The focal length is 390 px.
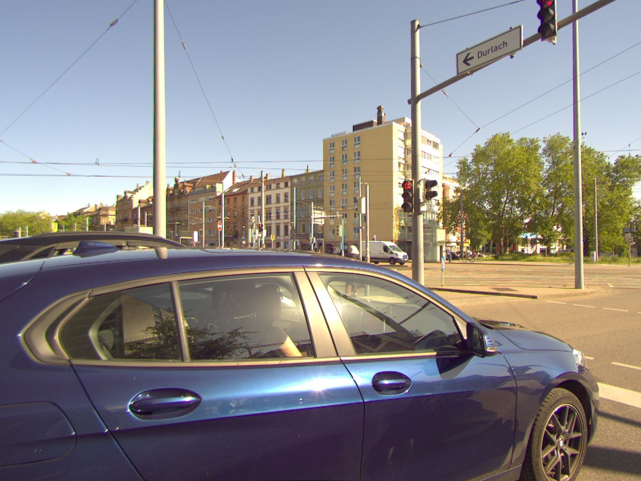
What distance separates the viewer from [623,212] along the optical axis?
6406 cm

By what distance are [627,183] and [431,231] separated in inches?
1655

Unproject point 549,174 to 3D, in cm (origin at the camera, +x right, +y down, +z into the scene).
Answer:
(3579, -984, 6305)

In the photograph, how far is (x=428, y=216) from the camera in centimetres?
7615

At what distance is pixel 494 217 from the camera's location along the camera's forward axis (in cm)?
6535

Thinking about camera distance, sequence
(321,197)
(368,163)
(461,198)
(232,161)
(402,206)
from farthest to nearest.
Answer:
(321,197)
(368,163)
(461,198)
(232,161)
(402,206)

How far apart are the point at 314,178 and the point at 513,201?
3737 centimetres

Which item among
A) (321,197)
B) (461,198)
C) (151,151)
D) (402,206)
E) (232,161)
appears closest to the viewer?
(151,151)

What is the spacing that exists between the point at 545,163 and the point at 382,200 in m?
27.1

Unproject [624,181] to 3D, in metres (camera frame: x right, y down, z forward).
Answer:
(49.71, -9.23, 66.13)

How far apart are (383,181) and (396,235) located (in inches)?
367

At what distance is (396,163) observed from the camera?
2744 inches

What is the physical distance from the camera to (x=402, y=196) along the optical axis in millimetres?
10411

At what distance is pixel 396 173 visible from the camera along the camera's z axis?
6962cm

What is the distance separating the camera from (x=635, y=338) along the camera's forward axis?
21.7ft

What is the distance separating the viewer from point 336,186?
7590 centimetres

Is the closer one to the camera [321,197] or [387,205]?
[387,205]

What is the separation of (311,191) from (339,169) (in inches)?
304

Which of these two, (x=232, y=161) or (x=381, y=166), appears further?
(x=381, y=166)

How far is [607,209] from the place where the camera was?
67574 mm

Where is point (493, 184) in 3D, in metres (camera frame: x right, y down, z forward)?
(27.02, -8.46, 62.71)

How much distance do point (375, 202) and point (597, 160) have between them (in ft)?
130
